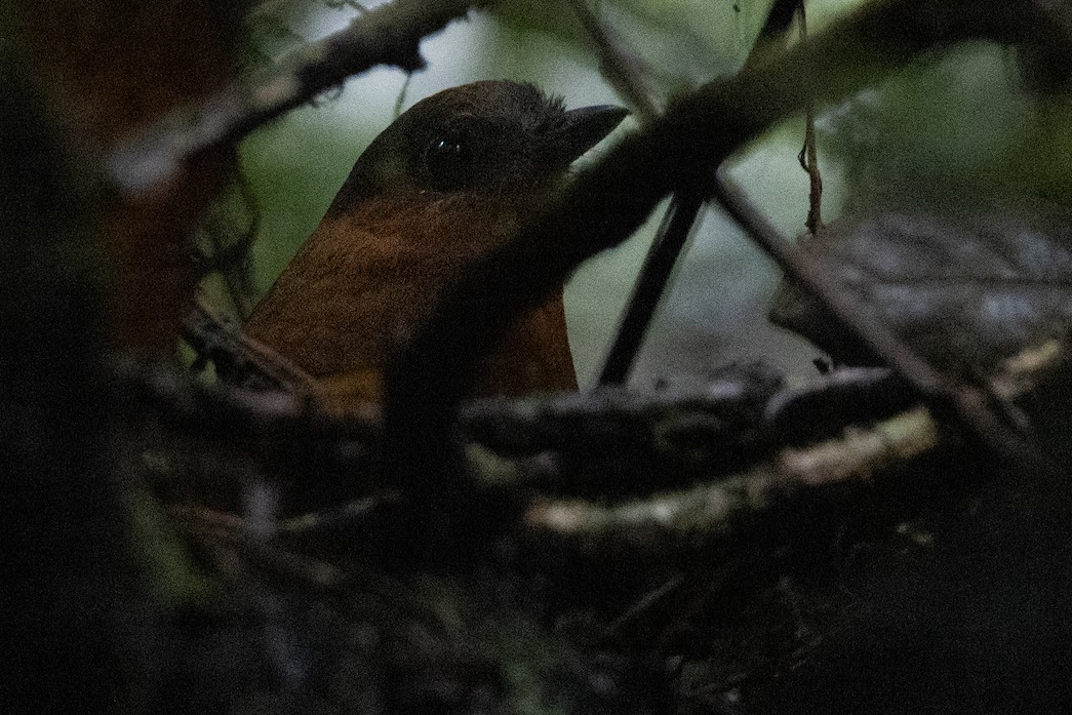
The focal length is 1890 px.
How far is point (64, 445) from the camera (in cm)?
16.9
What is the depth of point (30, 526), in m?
0.169
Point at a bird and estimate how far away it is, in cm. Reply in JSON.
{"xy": [432, 239], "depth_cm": 30.2}
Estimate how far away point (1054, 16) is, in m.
0.179
